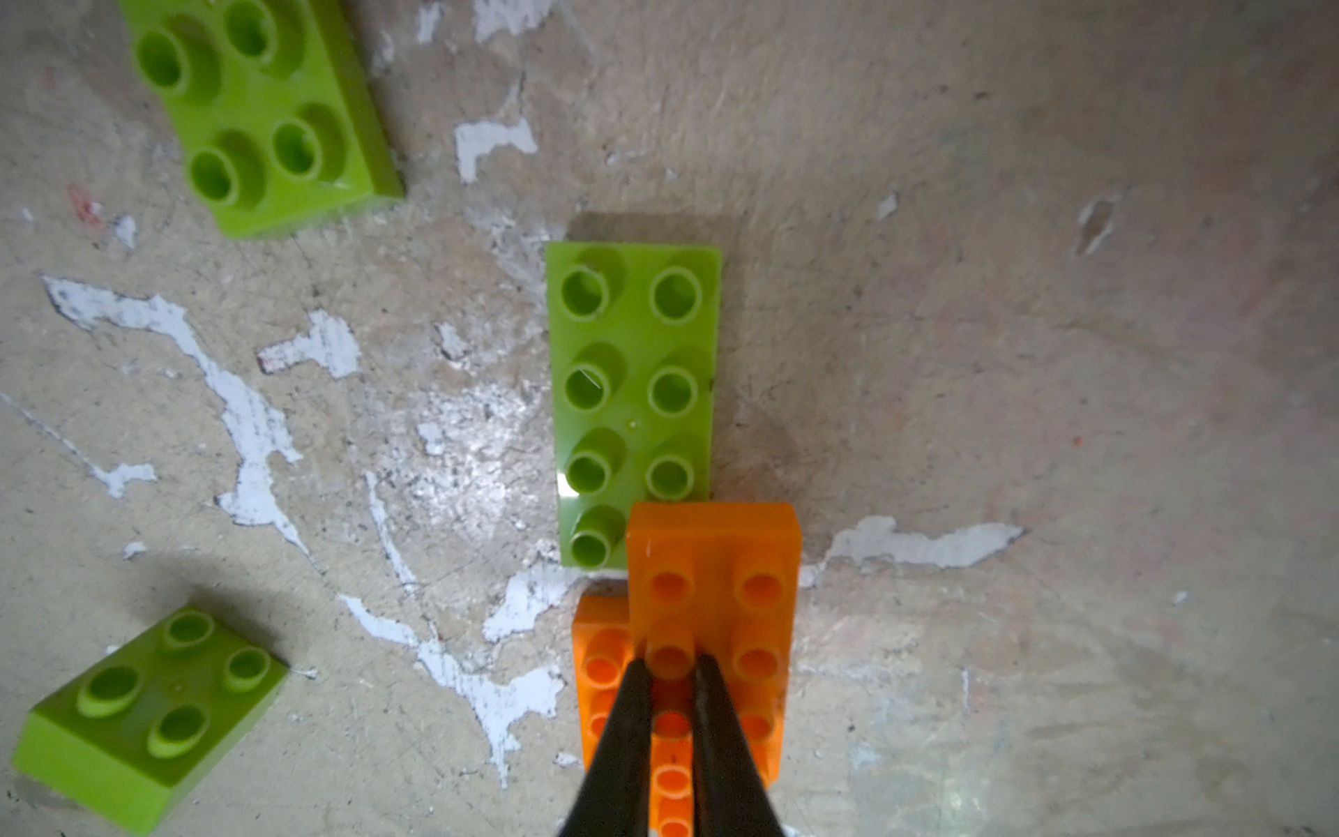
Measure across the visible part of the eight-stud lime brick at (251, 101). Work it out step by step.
Real size ≈ 3.3 cm
Opposite edges: (175, 128), (359, 64)
Size in pixels = √((359 − 175)² + (128 − 64)²) = 195 px
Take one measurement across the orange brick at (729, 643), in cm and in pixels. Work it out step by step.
Real size ≈ 3.0 cm
Opposite edges: (633, 642), (790, 644)
Size in pixels = √((790 − 633)² + (644 − 642)²) = 157 px
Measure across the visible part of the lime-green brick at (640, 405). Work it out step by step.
Real size ≈ 3.1 cm
Opposite edges: (554, 405), (712, 405)
Size in pixels = 712 − 554 = 158 px
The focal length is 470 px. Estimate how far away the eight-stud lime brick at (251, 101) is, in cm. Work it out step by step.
Depth = focal length × real size ÷ size in pixels = 470 × 3.3 ÷ 195 = 8.0 cm
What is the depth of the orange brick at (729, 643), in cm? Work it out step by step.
Depth = focal length × real size ÷ size in pixels = 470 × 3.0 ÷ 157 = 9.0 cm
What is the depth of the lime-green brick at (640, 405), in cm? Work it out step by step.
Depth = focal length × real size ÷ size in pixels = 470 × 3.1 ÷ 158 = 9.2 cm
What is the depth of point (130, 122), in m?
0.09
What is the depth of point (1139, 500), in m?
0.10
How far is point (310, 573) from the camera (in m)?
0.12
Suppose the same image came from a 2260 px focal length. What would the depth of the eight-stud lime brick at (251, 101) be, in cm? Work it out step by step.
Depth = focal length × real size ÷ size in pixels = 2260 × 3.3 ÷ 195 = 38.2 cm
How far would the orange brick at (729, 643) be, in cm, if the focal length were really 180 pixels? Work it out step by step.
Depth = focal length × real size ÷ size in pixels = 180 × 3.0 ÷ 157 = 3.4 cm
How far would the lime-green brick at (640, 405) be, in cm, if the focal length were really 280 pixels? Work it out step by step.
Depth = focal length × real size ÷ size in pixels = 280 × 3.1 ÷ 158 = 5.5 cm
